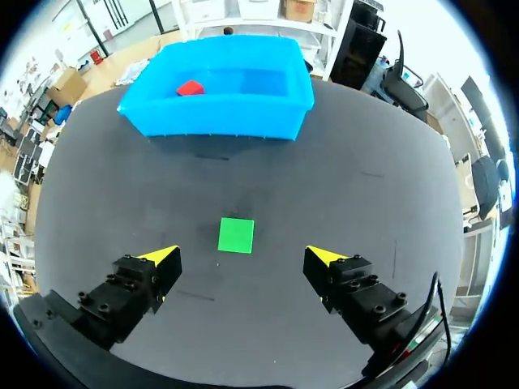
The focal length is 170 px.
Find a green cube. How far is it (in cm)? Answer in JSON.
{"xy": [236, 235], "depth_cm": 14.0}
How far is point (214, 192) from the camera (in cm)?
18.1
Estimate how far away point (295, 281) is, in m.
0.151
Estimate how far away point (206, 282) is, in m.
0.152
